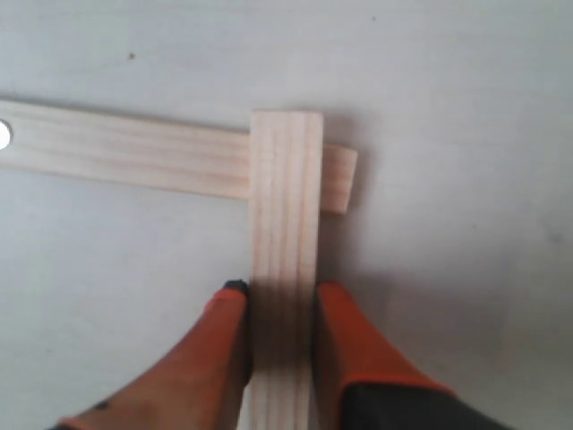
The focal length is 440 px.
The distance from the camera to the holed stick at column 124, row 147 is 0.113 m.
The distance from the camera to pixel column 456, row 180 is 0.120 m.
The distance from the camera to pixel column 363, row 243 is 0.124 m.
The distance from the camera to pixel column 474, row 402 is 0.133 m.
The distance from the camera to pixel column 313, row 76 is 0.115 m.
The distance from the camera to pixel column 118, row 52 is 0.115 m.
